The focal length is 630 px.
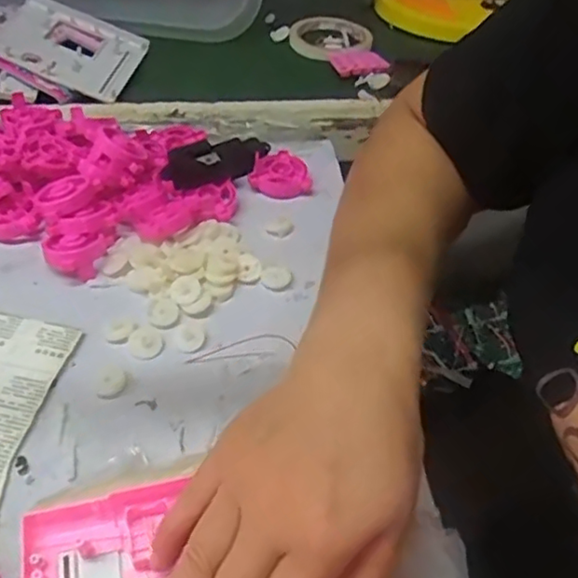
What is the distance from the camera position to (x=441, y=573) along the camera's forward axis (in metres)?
0.320

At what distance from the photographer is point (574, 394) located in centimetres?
25.2

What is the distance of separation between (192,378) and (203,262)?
10.1cm

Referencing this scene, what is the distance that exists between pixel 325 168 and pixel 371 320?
1.099 ft

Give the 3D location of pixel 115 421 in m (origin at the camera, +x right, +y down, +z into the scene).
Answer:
(-0.111, 0.085, 0.394)

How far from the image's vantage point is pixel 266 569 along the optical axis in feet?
0.848

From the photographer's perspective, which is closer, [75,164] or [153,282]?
[153,282]

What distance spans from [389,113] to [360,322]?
0.597 ft

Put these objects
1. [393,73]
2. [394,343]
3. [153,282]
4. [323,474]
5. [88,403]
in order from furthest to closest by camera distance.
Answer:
1. [393,73]
2. [153,282]
3. [88,403]
4. [394,343]
5. [323,474]

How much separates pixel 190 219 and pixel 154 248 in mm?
40

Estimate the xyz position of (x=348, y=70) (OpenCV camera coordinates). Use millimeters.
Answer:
(67, -248, 722)

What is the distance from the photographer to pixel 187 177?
54.0 centimetres

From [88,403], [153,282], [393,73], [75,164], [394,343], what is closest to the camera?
[394,343]

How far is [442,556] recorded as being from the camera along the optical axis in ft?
1.057

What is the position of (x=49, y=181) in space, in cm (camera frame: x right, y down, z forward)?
(-20.1, -9.0, 51.8)

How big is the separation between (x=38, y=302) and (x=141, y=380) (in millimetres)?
110

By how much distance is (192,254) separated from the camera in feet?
1.606

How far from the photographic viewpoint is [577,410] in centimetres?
24.9

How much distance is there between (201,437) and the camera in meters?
0.391

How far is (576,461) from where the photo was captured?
255 millimetres

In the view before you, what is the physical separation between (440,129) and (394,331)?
15.1 centimetres

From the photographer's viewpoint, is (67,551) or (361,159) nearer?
(67,551)
